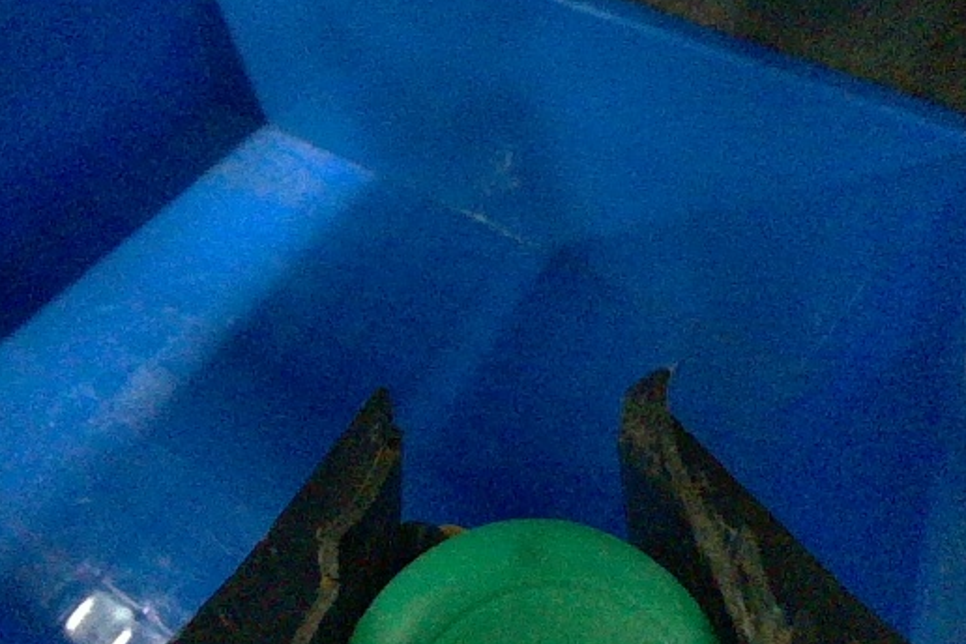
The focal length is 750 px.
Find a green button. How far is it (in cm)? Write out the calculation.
Pixel: (515, 596)
Edge pixels: (377, 598), (691, 598)
Size in the image = 691 - 377 = 314 px
Physical size ≈ 3.2 cm
Depth = focal length × physical size / size in the image = 750 × 3.2 / 314 = 7.6 cm
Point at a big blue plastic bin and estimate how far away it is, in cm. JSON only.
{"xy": [212, 156], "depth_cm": 49.9}
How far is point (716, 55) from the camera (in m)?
0.326
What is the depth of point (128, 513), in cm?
34.6
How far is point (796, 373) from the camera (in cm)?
39.4
